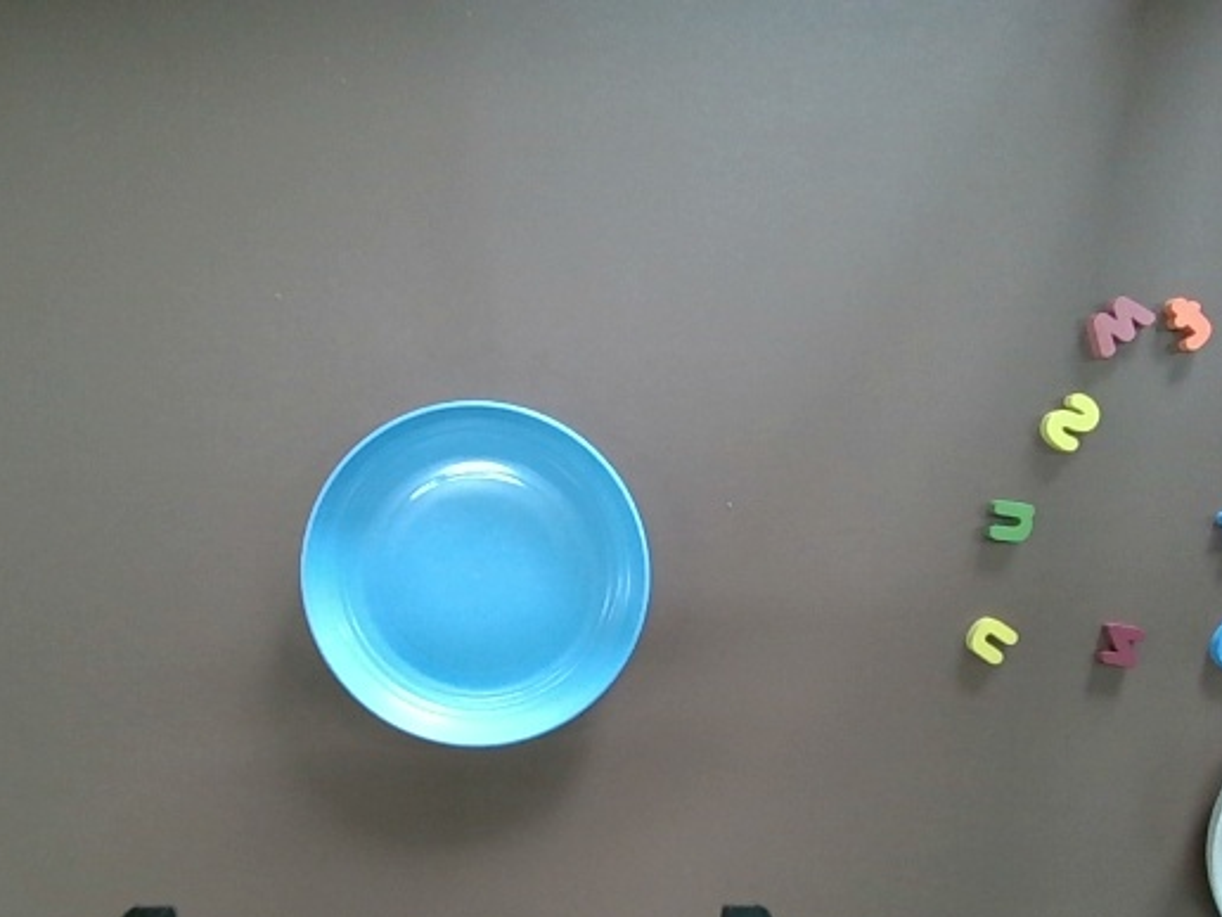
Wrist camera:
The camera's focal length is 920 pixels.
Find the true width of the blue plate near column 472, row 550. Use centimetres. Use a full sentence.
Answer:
The real width of the blue plate near column 472, row 550 is roughly 19.7 centimeters.
